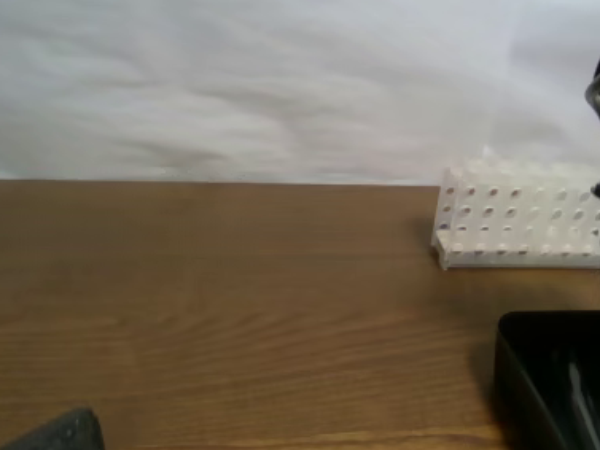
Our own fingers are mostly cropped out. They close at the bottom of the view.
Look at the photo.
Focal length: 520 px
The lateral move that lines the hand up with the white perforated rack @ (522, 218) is 150 millimetres to the right.
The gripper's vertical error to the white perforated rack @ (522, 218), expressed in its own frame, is 112 millimetres down.
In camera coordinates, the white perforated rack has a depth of 484 millimetres.
